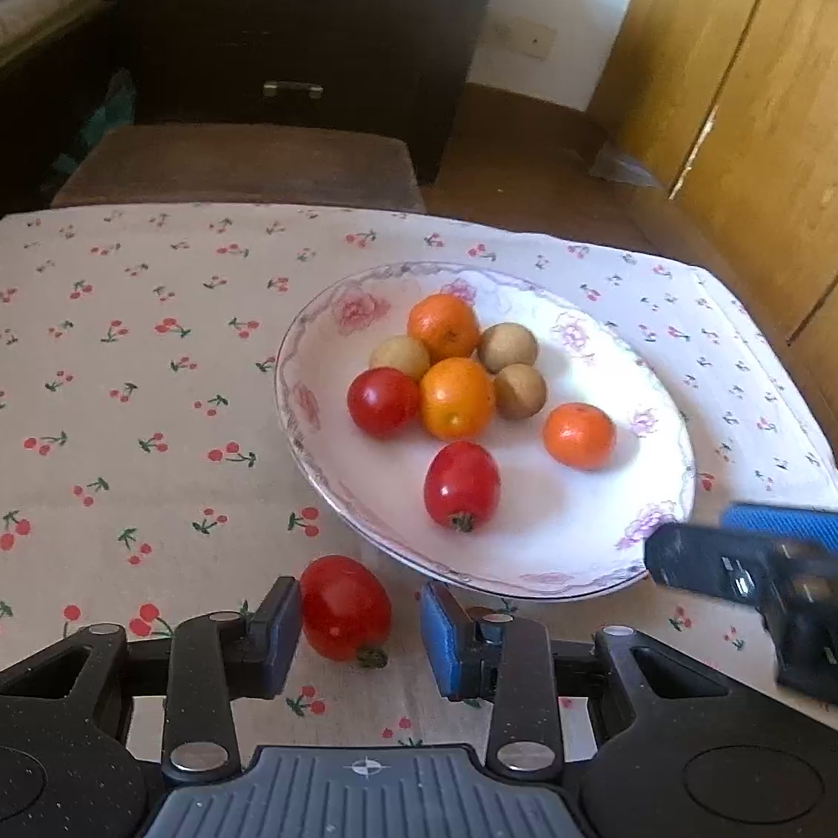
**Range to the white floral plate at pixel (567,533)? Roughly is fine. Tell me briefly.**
216 millimeters, roughly.

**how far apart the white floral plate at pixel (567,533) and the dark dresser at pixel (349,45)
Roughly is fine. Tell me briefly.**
Somewhere around 829 millimeters.

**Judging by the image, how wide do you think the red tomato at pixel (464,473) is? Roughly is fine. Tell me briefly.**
28 millimeters or so.

